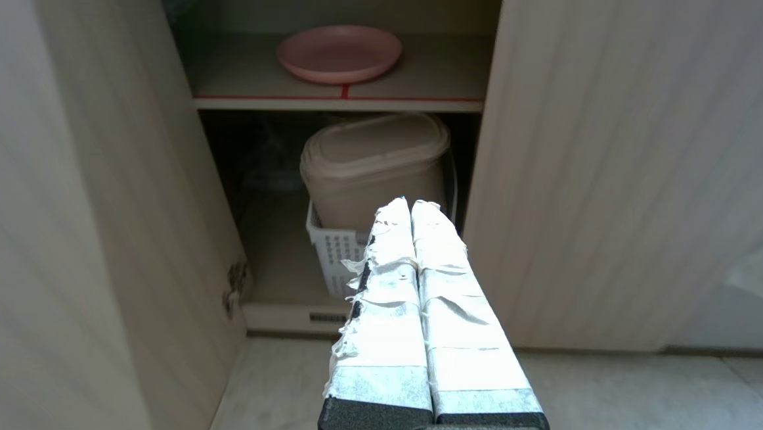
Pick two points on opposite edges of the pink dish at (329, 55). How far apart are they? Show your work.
Actual size ~ 19.2 cm
Opposite edges: (277, 55), (401, 55)
Size in the image = 401 - 277 = 124 px
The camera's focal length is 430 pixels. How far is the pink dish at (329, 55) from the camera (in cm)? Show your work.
Distance = focal length * actual size / size in the image = 430 * 19.2 / 124 = 66.6 cm
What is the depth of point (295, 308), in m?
0.799
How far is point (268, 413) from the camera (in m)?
0.772
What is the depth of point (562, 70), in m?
0.439
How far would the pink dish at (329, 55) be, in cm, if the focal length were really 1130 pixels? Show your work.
Distance = focal length * actual size / size in the image = 1130 * 19.2 / 124 = 175.0 cm
